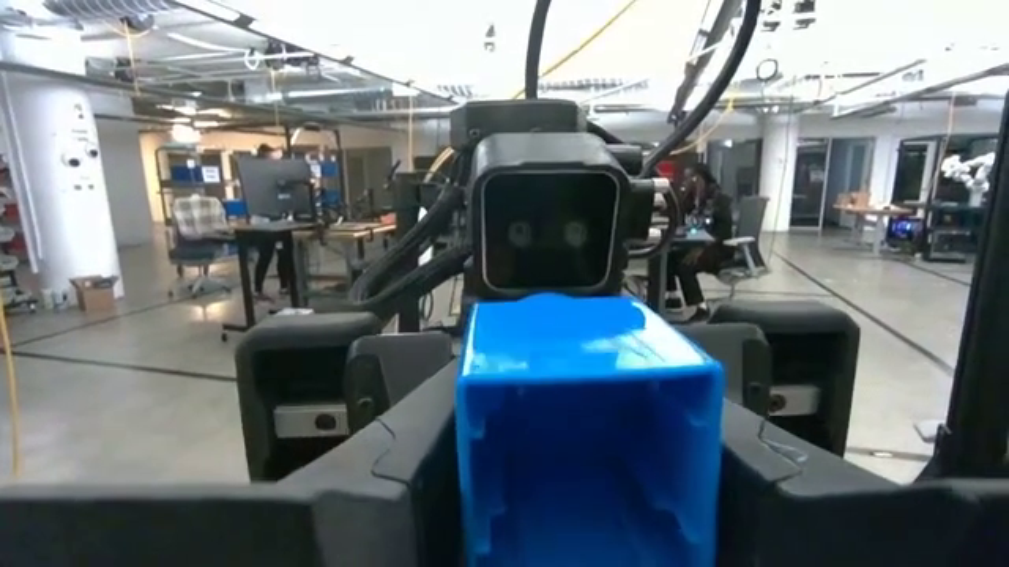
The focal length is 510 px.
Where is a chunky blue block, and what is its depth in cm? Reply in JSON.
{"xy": [639, 471], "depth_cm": 8.1}
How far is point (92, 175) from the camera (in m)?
4.774
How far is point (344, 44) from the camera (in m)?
3.651
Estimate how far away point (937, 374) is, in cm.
333.1
